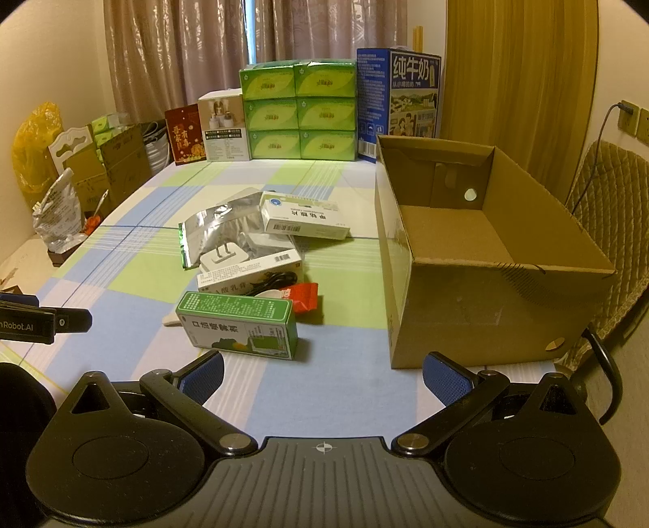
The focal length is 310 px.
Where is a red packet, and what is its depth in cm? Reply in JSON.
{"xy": [302, 299], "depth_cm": 32.5}
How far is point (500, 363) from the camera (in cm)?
26.5
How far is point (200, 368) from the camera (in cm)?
10.0
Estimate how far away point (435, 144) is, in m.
0.43
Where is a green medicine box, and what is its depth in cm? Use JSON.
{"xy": [239, 325], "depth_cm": 26.7}
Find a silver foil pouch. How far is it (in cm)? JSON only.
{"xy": [211, 228], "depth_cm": 41.5}
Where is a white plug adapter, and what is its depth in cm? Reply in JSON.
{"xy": [221, 258], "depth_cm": 37.2}
